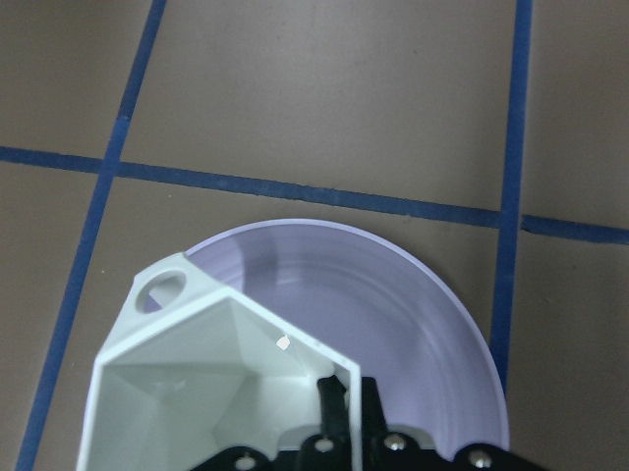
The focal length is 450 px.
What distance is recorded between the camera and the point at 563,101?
26.3 cm

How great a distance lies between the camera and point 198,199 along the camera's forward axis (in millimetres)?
267

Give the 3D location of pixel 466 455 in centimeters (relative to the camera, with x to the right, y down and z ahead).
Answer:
(3.5, 5.2, 10.7)

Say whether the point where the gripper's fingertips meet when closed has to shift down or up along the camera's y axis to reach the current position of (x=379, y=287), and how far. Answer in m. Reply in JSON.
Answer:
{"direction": "up", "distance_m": 0.032}

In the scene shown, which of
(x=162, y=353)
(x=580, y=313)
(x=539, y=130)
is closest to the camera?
(x=162, y=353)

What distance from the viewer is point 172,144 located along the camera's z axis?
0.906 feet

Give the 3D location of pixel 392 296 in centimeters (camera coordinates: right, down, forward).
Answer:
(3.8, 3.2, 23.3)

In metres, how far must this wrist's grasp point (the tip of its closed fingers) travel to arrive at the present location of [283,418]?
0.04

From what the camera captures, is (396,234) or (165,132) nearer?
(396,234)

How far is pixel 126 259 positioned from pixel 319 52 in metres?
0.17

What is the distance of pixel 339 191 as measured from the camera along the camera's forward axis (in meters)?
0.26

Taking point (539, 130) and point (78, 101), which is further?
point (78, 101)

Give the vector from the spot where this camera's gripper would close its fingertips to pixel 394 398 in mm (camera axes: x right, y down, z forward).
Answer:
(26, 24, 68)

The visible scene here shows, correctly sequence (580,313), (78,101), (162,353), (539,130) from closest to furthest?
(162,353) → (580,313) → (539,130) → (78,101)

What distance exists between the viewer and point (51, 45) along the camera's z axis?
11.78 inches

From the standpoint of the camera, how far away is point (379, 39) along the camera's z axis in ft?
0.92

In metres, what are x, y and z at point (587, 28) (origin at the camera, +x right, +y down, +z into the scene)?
(0.162, -0.124, 0.272)

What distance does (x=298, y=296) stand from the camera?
0.24m

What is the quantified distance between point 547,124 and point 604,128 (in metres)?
0.03

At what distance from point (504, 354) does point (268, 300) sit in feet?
0.41

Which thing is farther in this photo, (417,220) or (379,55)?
(379,55)

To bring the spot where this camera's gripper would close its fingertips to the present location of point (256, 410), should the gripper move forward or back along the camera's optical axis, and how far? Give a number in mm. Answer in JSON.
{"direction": "forward", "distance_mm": 31}

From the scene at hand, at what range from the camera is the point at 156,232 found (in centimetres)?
26.4

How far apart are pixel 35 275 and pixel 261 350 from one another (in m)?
0.17

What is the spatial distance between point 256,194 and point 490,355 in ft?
0.50

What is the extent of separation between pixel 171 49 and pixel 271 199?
123 millimetres

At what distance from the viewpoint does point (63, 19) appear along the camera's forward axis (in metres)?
0.30
